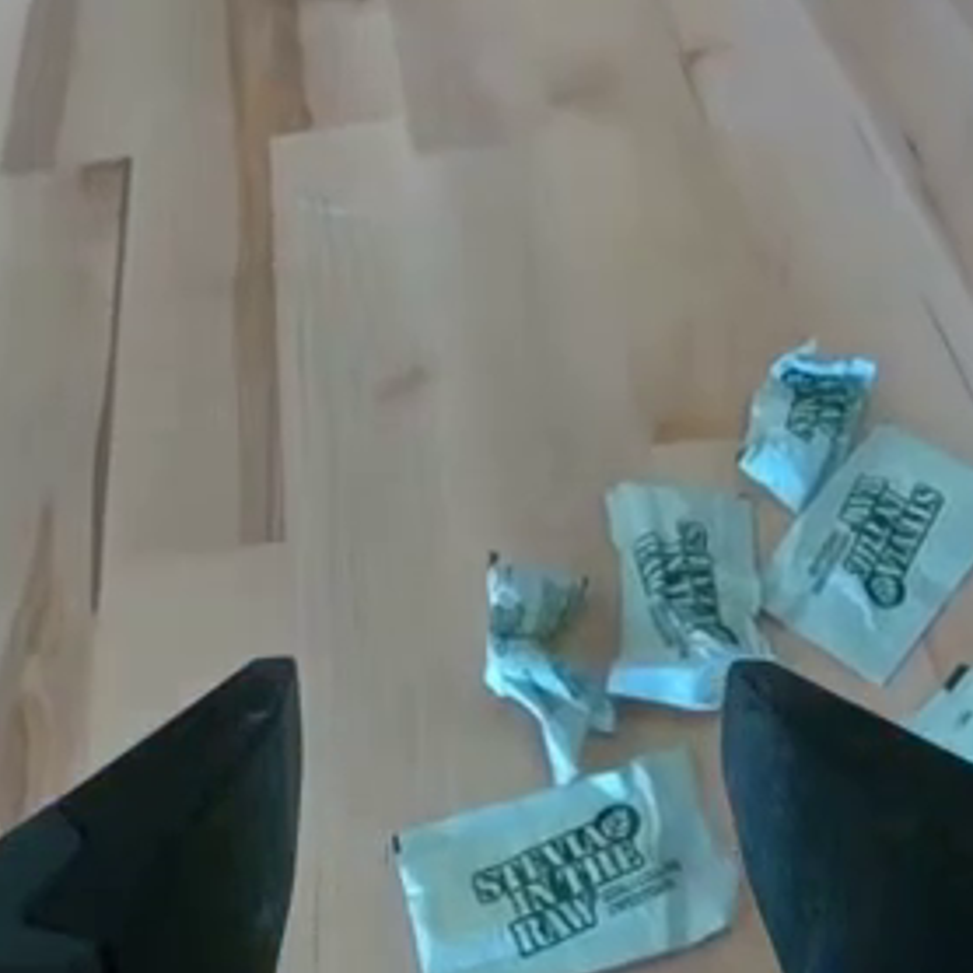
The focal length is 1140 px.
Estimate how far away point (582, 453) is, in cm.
26.8
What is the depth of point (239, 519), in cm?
26.7
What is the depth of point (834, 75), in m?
0.34
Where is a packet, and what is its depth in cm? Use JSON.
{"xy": [568, 883], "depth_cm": 20.5}
